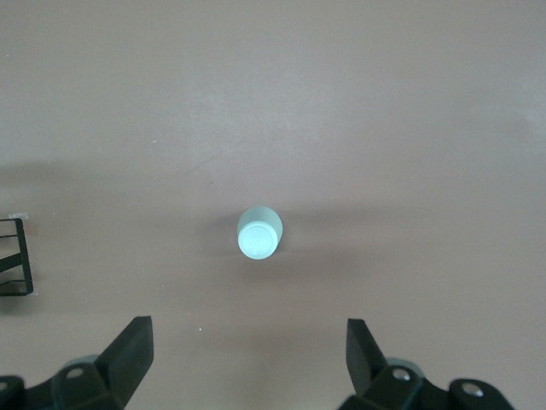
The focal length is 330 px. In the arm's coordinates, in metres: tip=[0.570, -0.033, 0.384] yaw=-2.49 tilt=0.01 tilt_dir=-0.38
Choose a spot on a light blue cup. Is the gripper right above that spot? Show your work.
Light blue cup: pixel (260, 224)
Going straight down, the gripper lands at: (266, 224)
Gap right in the picture ≈ -0.008 m
Gap up in the picture ≈ 0.001 m
Picture right, in the arm's axes = (cos(yaw), sin(yaw)) = (cos(-2.49), sin(-2.49)) = (-0.795, -0.606)
Picture up, in the arm's axes = (-sin(yaw), cos(yaw)) = (0.606, -0.795)
Move = gap right × picture right + gap up × picture up = -0.008 × (-0.795, -0.606) + 0.001 × (0.606, -0.795) = (0.007, 0.004) m
New position = tip + move = (0.570, -0.033) + (0.007, 0.004) = (0.577, -0.029) m
Length of the move = √(0.007² + 0.004²) = 0.008 m
Lined up (within 0.02 m)? 0.008 < 0.02, so yes
